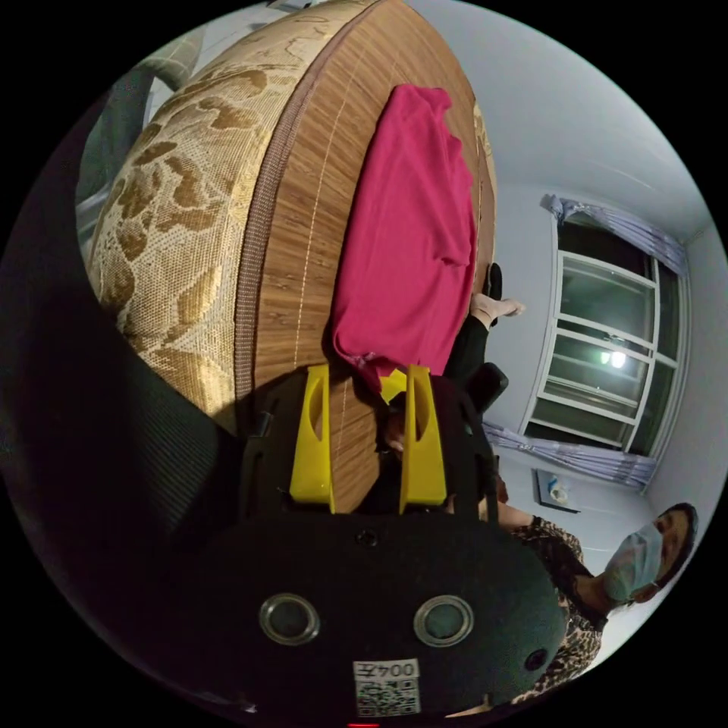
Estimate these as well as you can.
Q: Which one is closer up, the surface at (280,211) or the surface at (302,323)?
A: The surface at (280,211) is closer.
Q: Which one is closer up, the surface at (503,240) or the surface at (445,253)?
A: The surface at (445,253) is closer.
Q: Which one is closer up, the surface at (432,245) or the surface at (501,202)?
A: The surface at (432,245) is closer.
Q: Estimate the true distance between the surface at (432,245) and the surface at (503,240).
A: Straight line: 3.484m.
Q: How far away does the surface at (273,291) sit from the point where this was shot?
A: Close to 0.185m.
